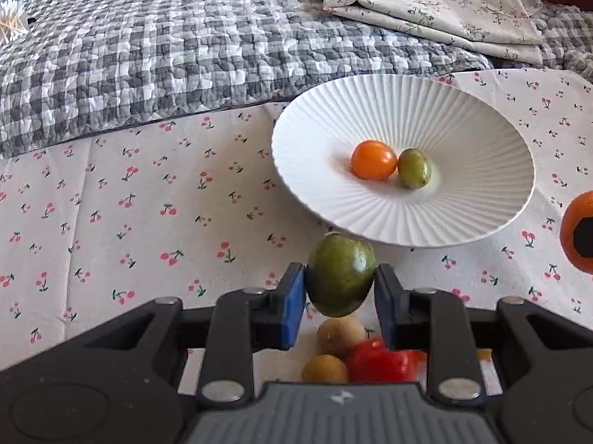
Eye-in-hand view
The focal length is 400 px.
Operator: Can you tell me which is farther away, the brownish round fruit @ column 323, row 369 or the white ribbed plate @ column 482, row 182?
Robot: Probably the white ribbed plate.
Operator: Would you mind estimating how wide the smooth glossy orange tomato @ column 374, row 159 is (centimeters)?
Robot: Close to 3.8 cm.
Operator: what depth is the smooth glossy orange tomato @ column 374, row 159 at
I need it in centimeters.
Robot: Estimated at 32.5 cm.
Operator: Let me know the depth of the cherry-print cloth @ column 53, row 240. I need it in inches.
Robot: Close to 10.7 in.
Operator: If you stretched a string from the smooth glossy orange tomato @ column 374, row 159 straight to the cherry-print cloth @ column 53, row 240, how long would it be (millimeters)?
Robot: About 282 mm, straight-line.
